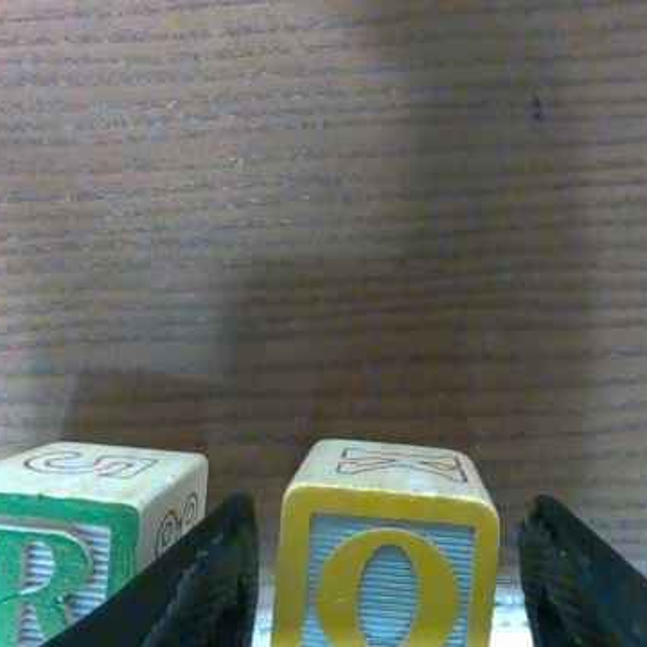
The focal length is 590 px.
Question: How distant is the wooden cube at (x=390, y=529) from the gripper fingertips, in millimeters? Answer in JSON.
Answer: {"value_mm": 21}

